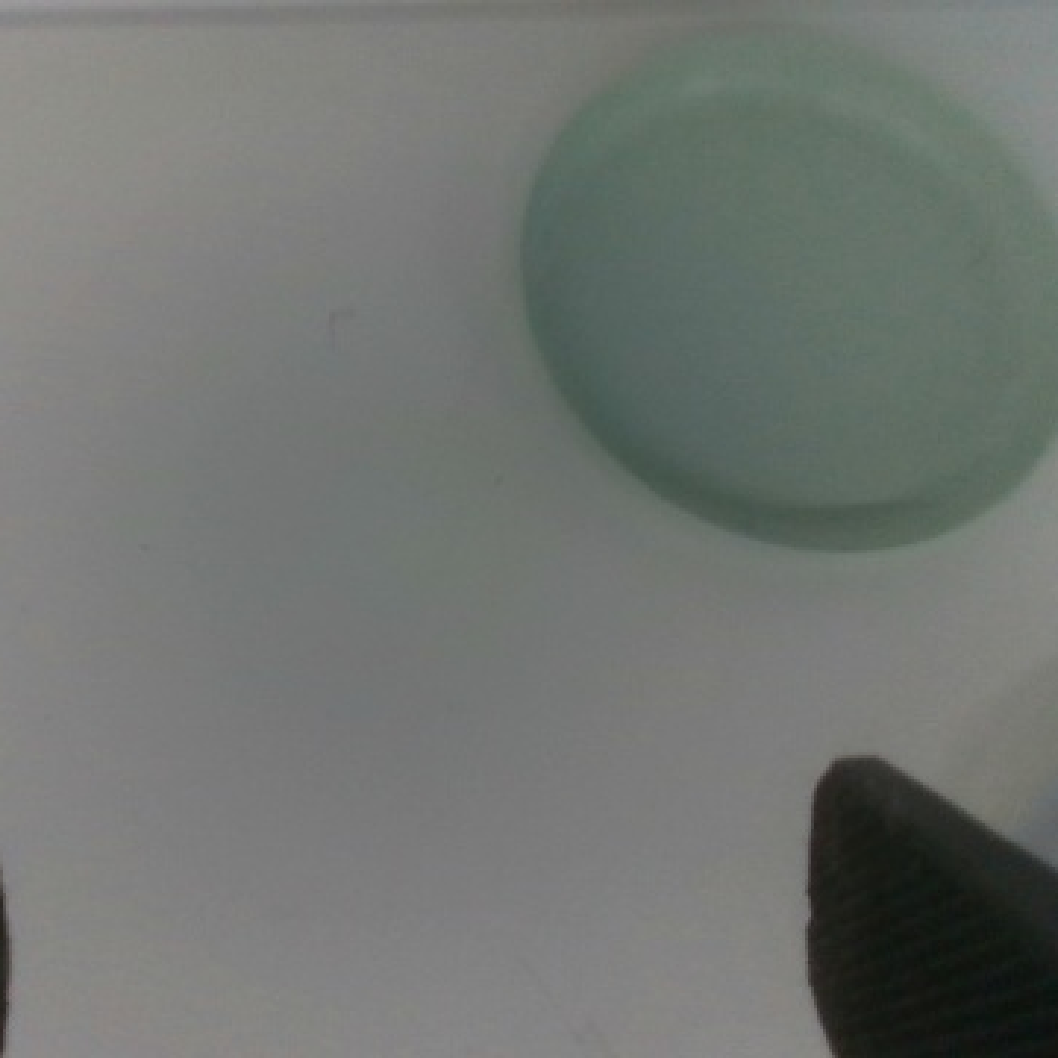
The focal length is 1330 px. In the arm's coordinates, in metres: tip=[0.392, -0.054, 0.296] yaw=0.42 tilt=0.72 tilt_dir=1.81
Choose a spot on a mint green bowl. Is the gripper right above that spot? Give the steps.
Mint green bowl: pixel (800, 304)
Where the gripper would land: (258, 961)
Error right in the image ≈ 0.183 m
Error up in the image ≈ 0.209 m
Image right, in the arm's axes = (cos(yaw), sin(yaw)) = (cos(0.42), sin(0.42)) = (0.913, 0.408)
Image up, in the arm's axes = (-sin(yaw), cos(yaw)) = (-0.408, 0.913)
Move = error right × image right + error up × image up = 0.183 × (0.913, 0.408) + 0.209 × (-0.408, 0.913) = (0.082, 0.265) m
New position = tip + move = (0.392, -0.054) + (0.082, 0.265) = (0.474, 0.211) m
Length of the move = √(0.082² + 0.265²) = 0.277 m
Lined up (within 0.02 m)? 0.277 ≥ 0.02, so no
